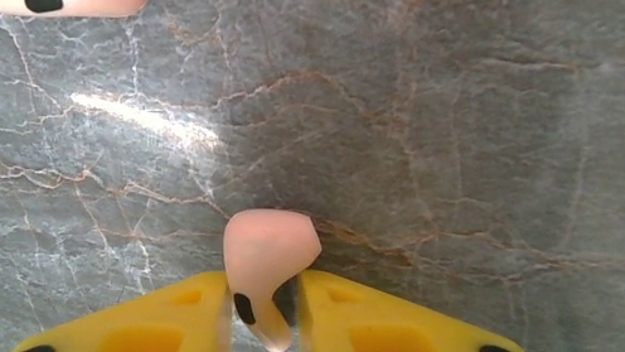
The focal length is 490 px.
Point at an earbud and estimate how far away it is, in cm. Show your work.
Pixel: (271, 244)
Edge pixels: (246, 323), (282, 211)
Apparent size = √((282 − 246)² + (323 − 211)²) = 118 px
Physical size ≈ 2.2 cm
Distance = focal length × physical size / apparent size = 490 × 2.2 / 118 = 9.1 cm
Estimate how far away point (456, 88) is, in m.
0.072
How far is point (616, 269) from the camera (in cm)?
7.5
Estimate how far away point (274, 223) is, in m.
0.085
